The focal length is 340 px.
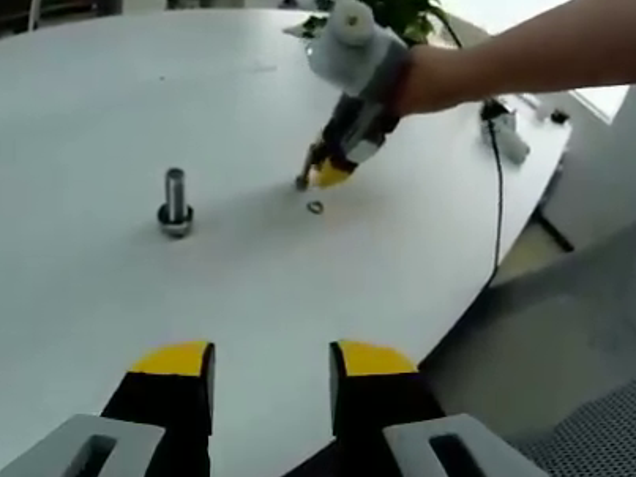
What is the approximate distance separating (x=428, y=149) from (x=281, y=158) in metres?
0.293

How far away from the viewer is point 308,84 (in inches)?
24.66

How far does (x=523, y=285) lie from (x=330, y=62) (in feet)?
1.180

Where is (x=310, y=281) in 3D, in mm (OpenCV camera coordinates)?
(-7, 41, 312)

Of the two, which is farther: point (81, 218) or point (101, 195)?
point (101, 195)

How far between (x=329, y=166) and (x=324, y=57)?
123 mm

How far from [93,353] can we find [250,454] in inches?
5.44

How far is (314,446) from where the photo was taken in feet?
0.701

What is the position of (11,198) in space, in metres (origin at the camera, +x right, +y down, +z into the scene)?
(-0.335, -0.033, 0.253)

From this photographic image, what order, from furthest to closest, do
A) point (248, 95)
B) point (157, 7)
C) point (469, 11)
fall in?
point (157, 7) → point (469, 11) → point (248, 95)

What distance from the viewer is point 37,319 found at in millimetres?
197

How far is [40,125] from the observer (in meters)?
0.338

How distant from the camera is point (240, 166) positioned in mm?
395

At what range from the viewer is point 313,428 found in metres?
0.223

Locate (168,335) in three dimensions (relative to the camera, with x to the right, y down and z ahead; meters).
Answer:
(-0.114, 0.079, 0.236)

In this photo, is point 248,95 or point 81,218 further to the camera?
point 248,95

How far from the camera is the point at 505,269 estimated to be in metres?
1.636

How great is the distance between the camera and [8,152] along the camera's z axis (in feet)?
0.946

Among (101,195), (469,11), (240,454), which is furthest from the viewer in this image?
(469,11)

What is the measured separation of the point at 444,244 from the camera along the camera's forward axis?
40.2cm

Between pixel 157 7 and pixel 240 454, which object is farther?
pixel 157 7

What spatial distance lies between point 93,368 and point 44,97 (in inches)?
18.84

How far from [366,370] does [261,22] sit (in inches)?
44.57
